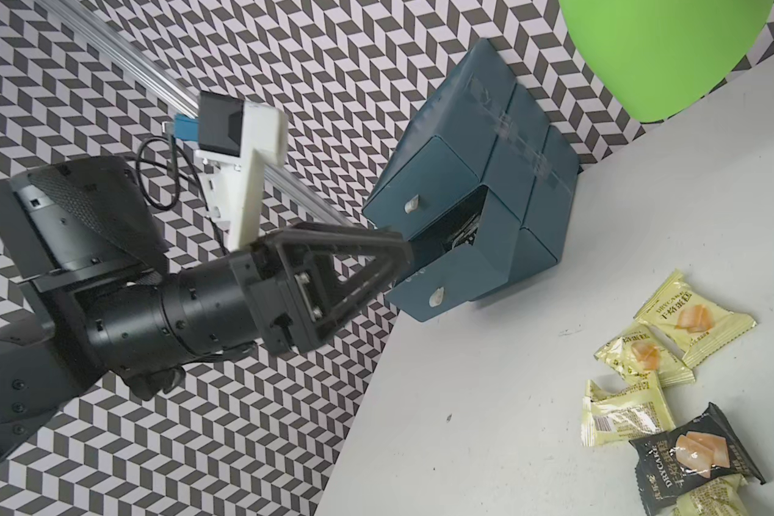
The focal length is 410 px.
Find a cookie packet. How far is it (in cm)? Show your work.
Pixel: (696, 323)
Edges: (660, 287), (723, 345)
Size in the image = √((723 - 660)² + (345 - 287)²) = 86 px
Actual size ≈ 7.0 cm
Distance = focal length × actual size / size in the image = 410 × 7.0 / 86 = 33.4 cm
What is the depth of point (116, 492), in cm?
65.2
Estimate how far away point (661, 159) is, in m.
0.49
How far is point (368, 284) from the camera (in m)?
0.27
